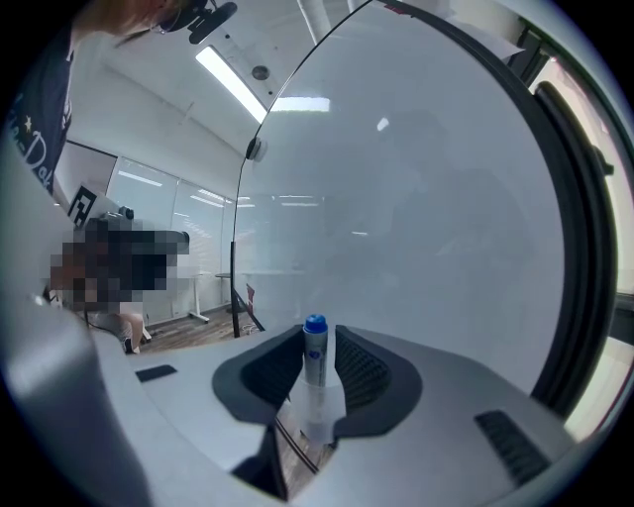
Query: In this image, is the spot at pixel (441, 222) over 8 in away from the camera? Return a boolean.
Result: False
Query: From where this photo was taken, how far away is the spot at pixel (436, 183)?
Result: ~3.5 in.
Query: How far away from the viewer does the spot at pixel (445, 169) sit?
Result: ~3.3 in.
